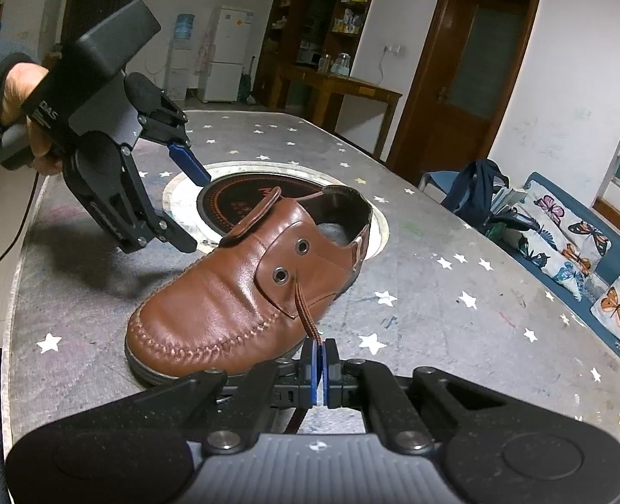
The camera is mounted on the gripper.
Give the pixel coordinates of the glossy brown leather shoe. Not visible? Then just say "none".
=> [248, 289]
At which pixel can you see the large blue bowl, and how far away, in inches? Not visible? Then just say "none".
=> none
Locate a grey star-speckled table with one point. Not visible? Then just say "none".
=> [469, 280]
